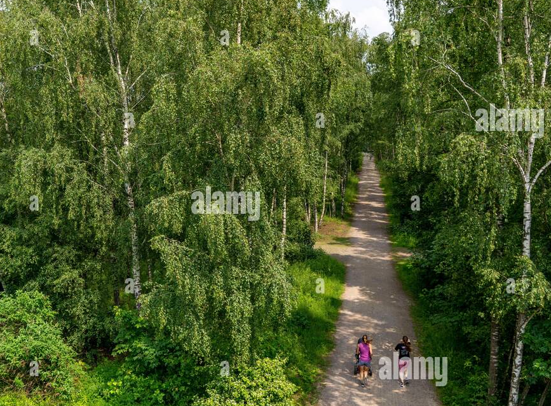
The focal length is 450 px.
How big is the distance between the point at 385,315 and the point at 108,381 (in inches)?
467

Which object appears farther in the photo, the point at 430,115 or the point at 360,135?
the point at 360,135

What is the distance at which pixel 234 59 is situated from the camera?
494 inches

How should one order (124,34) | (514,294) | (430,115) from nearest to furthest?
(514,294)
(430,115)
(124,34)

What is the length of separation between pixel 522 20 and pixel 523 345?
28.3ft

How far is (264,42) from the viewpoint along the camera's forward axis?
47.7ft

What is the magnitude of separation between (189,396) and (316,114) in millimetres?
11200

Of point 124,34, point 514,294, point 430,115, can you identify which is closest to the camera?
point 514,294

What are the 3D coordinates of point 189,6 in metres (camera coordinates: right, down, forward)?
(-3.05, -6.86, 15.91)

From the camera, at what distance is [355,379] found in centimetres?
1561

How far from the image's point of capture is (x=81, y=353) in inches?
670

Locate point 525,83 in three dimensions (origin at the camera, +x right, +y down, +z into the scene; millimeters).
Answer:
(6044, -2883, 11903)

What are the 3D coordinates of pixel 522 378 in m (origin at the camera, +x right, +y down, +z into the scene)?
(6.59, 4.74, 12.55)

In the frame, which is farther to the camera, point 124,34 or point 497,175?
point 124,34

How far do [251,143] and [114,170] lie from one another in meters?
7.58

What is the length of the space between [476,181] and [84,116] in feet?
45.0

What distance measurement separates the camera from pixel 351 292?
2237 cm

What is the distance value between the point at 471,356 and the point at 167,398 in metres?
10.8

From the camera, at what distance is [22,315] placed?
597 inches

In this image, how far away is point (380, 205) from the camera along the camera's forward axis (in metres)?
42.7

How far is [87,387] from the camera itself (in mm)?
14900

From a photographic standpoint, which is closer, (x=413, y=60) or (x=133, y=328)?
(x=413, y=60)

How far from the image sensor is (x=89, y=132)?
55.3ft
